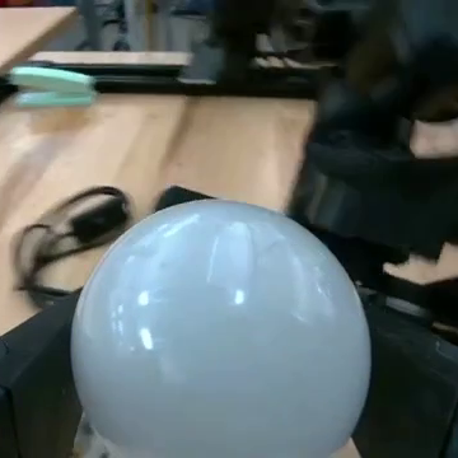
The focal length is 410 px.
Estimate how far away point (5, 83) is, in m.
0.64
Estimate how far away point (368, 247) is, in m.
0.19
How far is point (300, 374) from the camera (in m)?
0.07
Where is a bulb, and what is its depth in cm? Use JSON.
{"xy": [220, 332], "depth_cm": 6.9}
